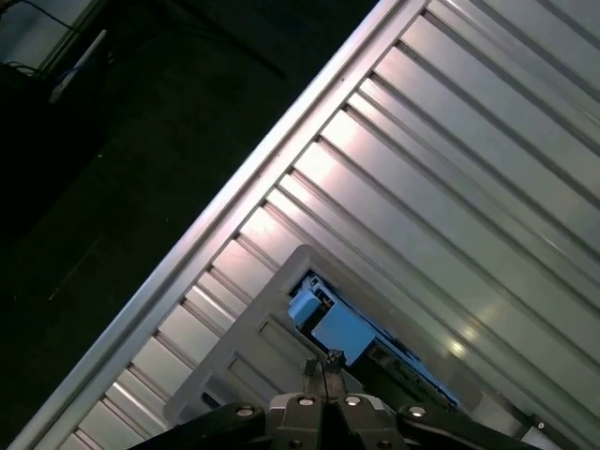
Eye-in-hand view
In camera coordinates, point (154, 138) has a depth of 114.6 centimetres.
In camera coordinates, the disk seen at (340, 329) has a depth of 18.8 centimetres.
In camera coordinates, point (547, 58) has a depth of 34.4 centimetres.
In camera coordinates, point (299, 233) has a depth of 34.8 centimetres.
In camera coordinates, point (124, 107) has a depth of 115.4 centimetres.
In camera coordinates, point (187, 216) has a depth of 112.5 centimetres.
